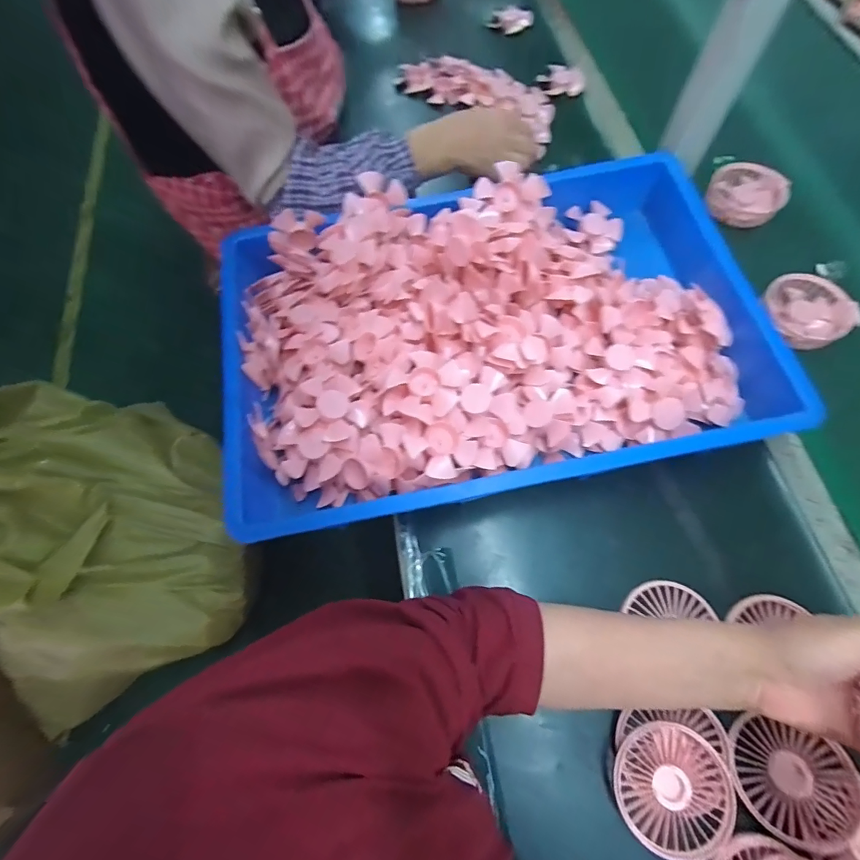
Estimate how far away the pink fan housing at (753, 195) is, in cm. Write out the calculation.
Edges: (704, 196), (790, 196)
Actual span ≈ 11.6 cm
Span in pixels = 790 − 704 = 86 px
Focal length ≈ 430 px
Depth = focal length × actual span / span in pixels = 430 × 11.6 / 86 = 58.0 cm
